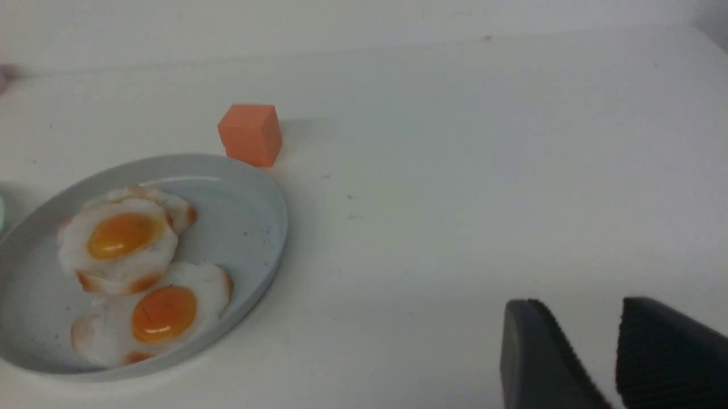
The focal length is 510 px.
Is it the spot at (172, 95) or the eggs located at (123, 236) that's closer to the camera? Answer in a sentence.
When the spot at (172, 95) and the eggs located at (123, 236) are compared by distance to the camera, the closer is the eggs located at (123, 236).
I'd like to know the distance between the eggs located at (123, 236) and the spot at (487, 182). Answer in a sentence.
In the real scene, the eggs located at (123, 236) and the spot at (487, 182) are separated by 244 millimeters, point to point.
Find the real distance, not the image one, between the spot at (95, 90) and the spot at (200, 47). Answer in a sentence.
Taking depth into account, the spot at (95, 90) and the spot at (200, 47) are 111 millimeters apart.
Depth estimate for the spot at (487, 182), please. Answer in a sentence.
The spot at (487, 182) sits 368 millimeters from the camera.
How far does the spot at (624, 48) lie from the point of view of this shot? Answer in a sentence.
The spot at (624, 48) sits 502 millimeters from the camera.
Quick one: depth of the spot at (480, 193)? Answer in a sentence.
The spot at (480, 193) sits 360 millimeters from the camera.
Estimate the distance between the camera and the spot at (95, 90). Answer in a sentence.
In this image, the depth of the spot at (95, 90) is roughly 516 millimeters.
Along the viewing direction, how far away is the spot at (699, 276)? Answer in a sentence.
In this image, the depth of the spot at (699, 276) is roughly 293 millimeters.
